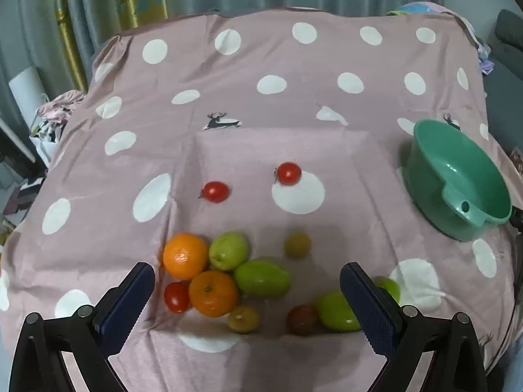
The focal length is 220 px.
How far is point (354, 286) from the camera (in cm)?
9.2
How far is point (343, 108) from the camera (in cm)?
40.5
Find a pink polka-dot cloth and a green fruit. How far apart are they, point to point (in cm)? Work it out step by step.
Pink polka-dot cloth: at (191, 102), depth: about 45.1 cm
Green fruit: at (259, 277), depth: about 18.3 cm
Offset in the image plane: about 31.6 cm
Depth offset = 45.1 - 18.3 = 26.8 cm
Total distance = sqrt(offset in the image plane^2 + depth offset^2) = sqrt(31.6^2 + 26.8^2) = 41.4 cm
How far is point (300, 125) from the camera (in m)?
0.35
